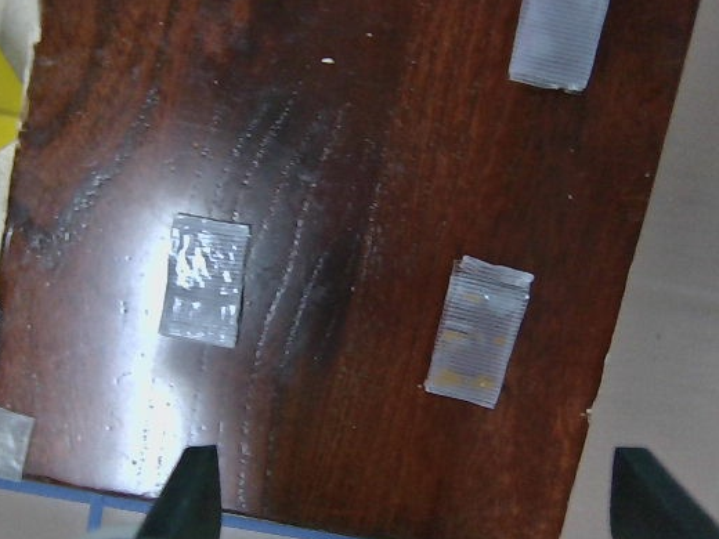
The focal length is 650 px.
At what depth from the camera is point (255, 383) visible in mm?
264

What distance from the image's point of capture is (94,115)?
0.811 feet

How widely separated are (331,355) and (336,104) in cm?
10.0

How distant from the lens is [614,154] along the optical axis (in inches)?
10.04

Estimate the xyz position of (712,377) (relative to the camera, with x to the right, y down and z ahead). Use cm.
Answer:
(25.6, 7.9, 47.2)

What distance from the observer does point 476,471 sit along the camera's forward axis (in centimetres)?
27.3

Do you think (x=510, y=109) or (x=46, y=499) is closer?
(x=510, y=109)

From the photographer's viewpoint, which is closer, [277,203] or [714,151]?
[277,203]

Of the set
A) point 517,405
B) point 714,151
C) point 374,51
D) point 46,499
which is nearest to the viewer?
point 374,51

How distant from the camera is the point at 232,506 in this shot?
0.893ft

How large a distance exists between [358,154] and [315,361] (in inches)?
3.35

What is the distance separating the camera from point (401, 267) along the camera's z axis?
0.850ft

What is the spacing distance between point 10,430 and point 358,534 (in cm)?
15.0

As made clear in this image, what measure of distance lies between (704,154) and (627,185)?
0.23m

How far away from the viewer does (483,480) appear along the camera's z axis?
0.898 feet

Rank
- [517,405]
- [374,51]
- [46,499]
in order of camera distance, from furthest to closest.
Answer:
[46,499], [517,405], [374,51]

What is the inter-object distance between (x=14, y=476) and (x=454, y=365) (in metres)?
0.19

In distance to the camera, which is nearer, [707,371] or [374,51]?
[374,51]

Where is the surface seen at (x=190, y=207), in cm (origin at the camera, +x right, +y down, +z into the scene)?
(-6.6, -2.4, 25.3)

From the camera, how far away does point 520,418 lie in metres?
0.27

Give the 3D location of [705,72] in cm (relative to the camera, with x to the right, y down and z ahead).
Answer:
(23.4, -13.3, 43.4)

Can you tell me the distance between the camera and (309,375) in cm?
26.4

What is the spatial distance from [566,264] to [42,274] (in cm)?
20.9
